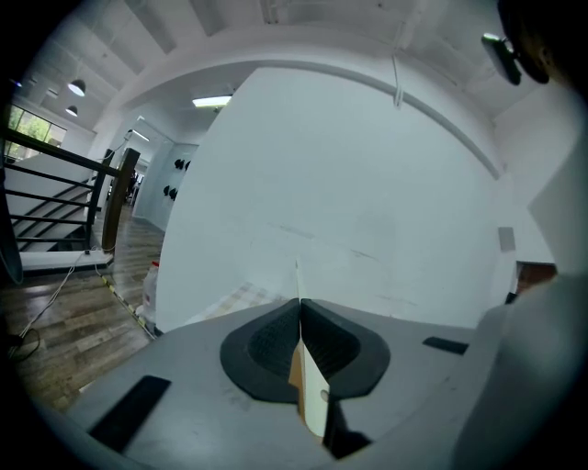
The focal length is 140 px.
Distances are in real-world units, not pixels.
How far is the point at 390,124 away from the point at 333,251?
31.14 inches

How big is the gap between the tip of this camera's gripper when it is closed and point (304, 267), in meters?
0.463

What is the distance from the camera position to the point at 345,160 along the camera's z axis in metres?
0.573

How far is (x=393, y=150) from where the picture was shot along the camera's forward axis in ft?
1.840

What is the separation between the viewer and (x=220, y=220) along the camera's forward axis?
0.597 metres

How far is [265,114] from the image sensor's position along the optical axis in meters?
0.610

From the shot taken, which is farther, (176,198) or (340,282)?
(176,198)

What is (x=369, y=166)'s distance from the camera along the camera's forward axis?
0.565m

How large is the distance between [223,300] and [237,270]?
204mm

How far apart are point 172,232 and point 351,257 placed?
0.920 meters

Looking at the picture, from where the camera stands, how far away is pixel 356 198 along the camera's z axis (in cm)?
56.3

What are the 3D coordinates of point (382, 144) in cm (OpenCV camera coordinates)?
(43.9, -45.4, 56.5)

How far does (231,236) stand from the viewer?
0.590 meters

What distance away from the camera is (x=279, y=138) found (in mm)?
597

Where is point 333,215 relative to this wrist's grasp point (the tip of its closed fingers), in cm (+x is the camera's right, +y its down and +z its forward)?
(14.6, -13.1, 45.7)

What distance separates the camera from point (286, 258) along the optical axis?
1.872ft

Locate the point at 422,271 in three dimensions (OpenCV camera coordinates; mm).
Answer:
(616, 184, 529)

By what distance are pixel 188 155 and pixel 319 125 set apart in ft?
13.029

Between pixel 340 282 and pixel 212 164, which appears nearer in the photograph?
pixel 340 282

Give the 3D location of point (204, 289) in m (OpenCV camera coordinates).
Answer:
(-0.454, 0.277, 0.586)

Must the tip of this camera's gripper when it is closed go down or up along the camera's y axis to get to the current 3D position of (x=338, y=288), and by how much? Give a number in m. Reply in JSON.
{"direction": "down", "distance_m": 0.180}

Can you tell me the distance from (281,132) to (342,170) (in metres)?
0.355

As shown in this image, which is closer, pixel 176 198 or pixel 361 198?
pixel 361 198

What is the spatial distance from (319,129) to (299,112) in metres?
0.165

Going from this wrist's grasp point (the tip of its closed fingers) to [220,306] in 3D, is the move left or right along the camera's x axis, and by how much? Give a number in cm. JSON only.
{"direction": "left", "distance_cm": 23.0}
